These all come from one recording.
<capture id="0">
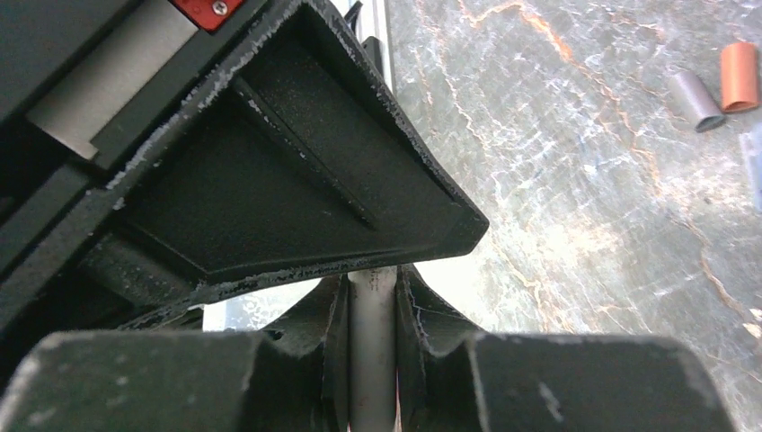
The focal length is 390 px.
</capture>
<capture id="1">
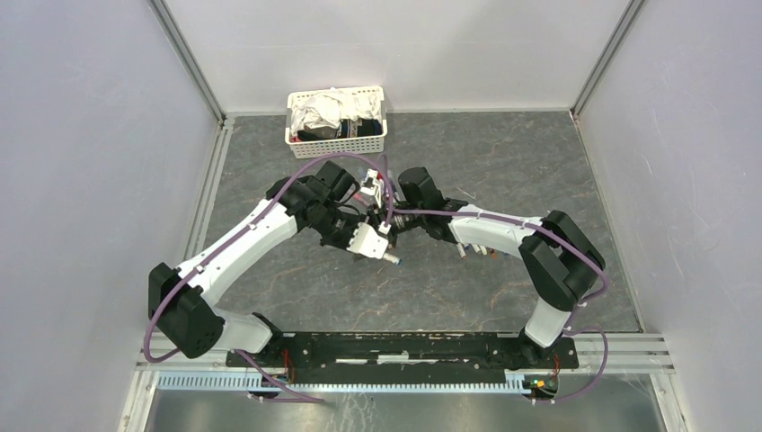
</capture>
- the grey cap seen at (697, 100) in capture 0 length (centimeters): 3.4
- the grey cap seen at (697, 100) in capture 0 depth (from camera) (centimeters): 19.3
